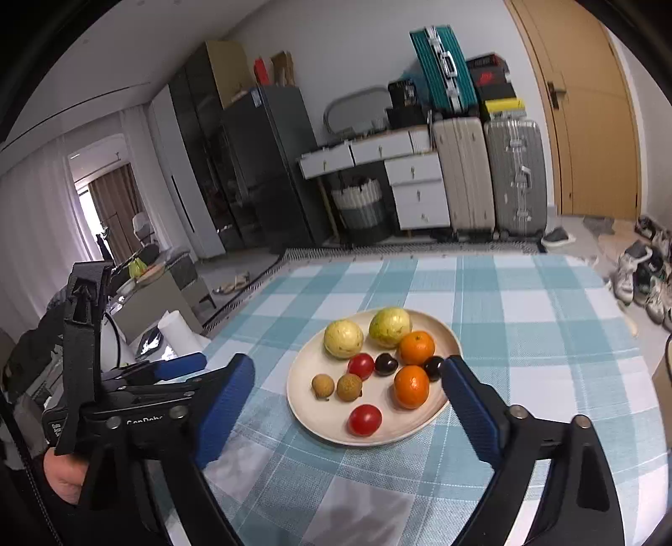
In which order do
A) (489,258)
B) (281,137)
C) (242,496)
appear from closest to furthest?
1. (242,496)
2. (489,258)
3. (281,137)

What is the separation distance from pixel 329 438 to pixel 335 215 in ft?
6.617

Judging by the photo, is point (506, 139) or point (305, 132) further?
point (305, 132)

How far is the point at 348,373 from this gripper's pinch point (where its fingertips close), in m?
0.145

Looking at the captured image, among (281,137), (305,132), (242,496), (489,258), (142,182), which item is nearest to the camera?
(242,496)

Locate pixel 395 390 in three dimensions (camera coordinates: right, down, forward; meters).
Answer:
(0.045, 0.095, 0.229)

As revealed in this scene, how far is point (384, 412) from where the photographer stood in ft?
0.787

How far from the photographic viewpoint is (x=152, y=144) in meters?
2.320

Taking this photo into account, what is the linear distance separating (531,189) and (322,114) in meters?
1.790

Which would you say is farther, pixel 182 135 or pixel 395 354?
pixel 182 135

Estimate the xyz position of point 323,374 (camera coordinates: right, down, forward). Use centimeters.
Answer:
(-2.8, 9.5, 28.1)

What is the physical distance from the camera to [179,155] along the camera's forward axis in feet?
7.439

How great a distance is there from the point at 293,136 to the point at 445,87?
1.243 m

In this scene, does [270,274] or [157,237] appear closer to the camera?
[270,274]

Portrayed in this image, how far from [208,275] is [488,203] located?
273.3 cm

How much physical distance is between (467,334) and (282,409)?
0.805 ft

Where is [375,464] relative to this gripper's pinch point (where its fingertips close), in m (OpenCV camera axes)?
(0.024, 0.121, 0.066)

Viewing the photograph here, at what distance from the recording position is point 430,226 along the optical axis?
5.350 ft

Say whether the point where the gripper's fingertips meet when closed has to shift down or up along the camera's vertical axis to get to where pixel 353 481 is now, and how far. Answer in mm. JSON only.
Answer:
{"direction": "down", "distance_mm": 134}

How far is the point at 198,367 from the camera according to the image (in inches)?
8.86

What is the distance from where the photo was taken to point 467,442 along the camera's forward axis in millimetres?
184

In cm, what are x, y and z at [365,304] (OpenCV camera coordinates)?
(2.9, 2.3, 42.4)

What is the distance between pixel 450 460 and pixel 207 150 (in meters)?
2.949

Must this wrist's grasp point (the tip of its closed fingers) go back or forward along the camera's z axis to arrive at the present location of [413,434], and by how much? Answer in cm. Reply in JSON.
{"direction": "forward", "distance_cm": 8.2}

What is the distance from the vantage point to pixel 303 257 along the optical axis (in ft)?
6.771

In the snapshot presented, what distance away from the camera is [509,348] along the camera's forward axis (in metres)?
0.256

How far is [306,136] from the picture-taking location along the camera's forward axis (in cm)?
194.6
